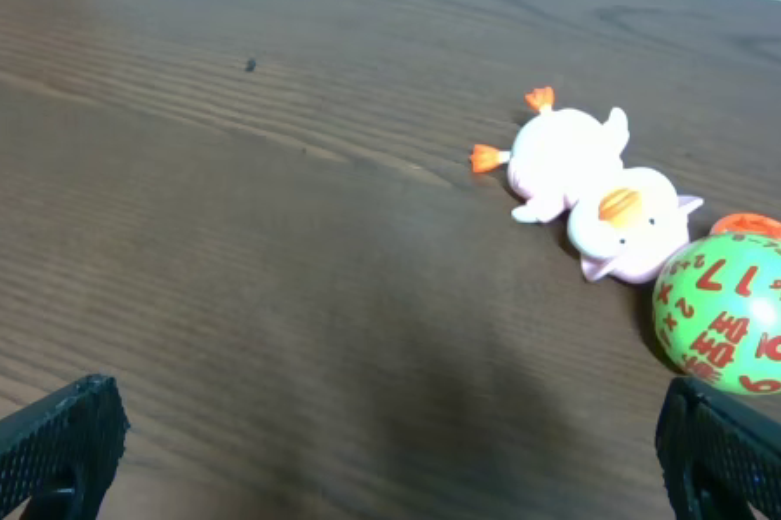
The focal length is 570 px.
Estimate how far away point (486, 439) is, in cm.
22.3
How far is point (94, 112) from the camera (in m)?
0.34
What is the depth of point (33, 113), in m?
0.34
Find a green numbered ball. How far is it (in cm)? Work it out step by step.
Position in the image: (747, 300)
Endpoints: (746, 235), (746, 393)
Span in the image = 393 - 235 = 158 px
Actual span: about 6.1 cm
Depth = focal length * actual span / span in the image = 570 * 6.1 / 158 = 22.0 cm
